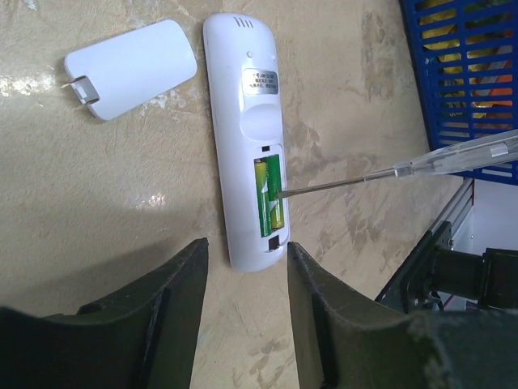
The left-right offset of the basket at <463, 40> with respect to the end effector is 8 in to the right.
Distance from the claw tips to the green battery at <261, 168> is estimated at 2 in.
The basket at <463, 40> lies ahead of the gripper tips, along the gripper axis, by 10 in.
